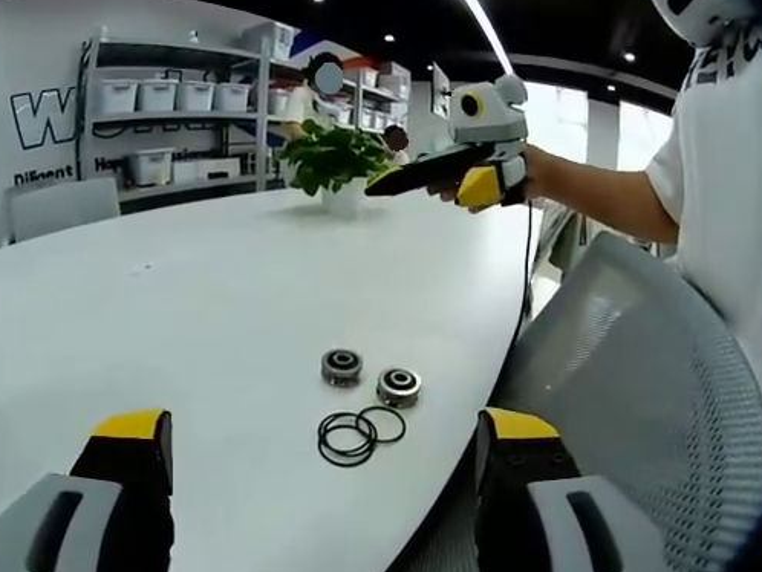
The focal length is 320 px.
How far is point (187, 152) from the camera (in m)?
2.63
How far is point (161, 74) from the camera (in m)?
2.11
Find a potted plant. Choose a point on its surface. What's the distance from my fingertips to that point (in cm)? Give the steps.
Where the fingertips would meet: pixel (346, 418), depth ≈ 11.6 cm
Potted plant: pixel (335, 161), depth ≈ 93.8 cm
Ahead = object depth − fingertip depth = 93.8 − 11.6 = 82.2 cm
Right of the fingertips ≈ -0.7 cm
Down from the fingertips ≈ -37.6 cm
Straight-line distance = √(ahead² + right² + down²) = √(82.2² + (-0.7)² + (-37.6)²) = 90.4 cm
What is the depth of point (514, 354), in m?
0.36
